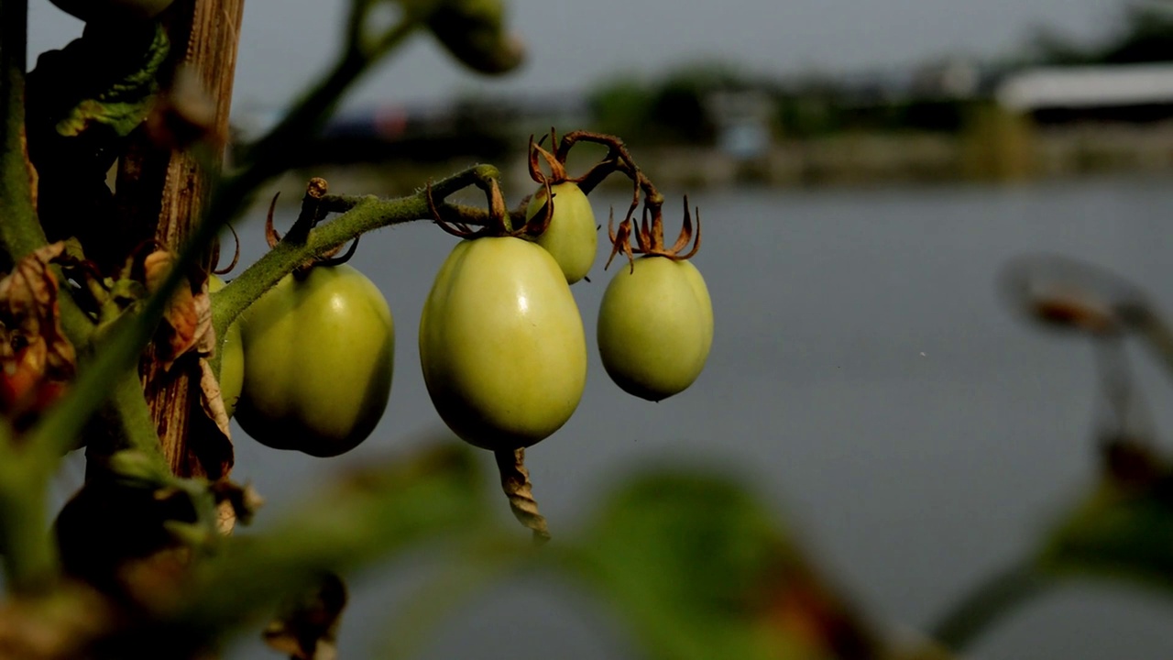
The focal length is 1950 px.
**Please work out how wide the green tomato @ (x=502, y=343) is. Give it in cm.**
Best guess: 4.7 centimeters.

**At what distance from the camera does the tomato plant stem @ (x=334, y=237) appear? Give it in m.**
About 0.521 meters.

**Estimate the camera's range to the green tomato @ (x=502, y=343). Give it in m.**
0.555 meters or so.

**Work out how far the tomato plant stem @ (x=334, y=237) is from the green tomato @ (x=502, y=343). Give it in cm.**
~6.2 centimeters

